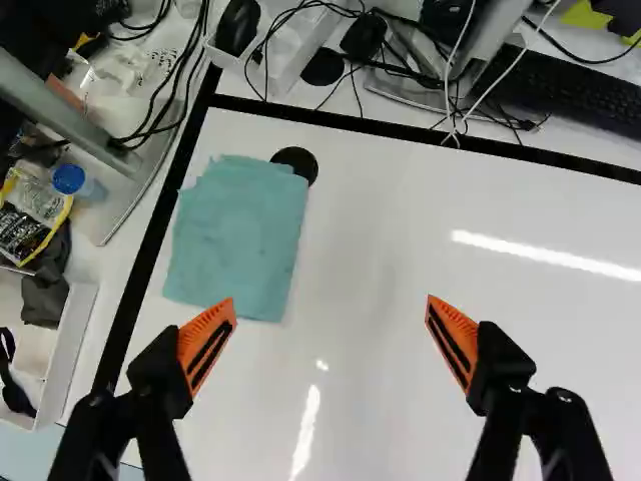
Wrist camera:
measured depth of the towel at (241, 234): 38 cm
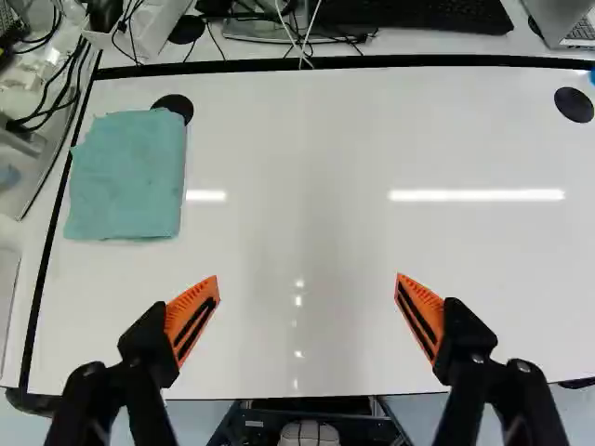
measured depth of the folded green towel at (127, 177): 39 cm
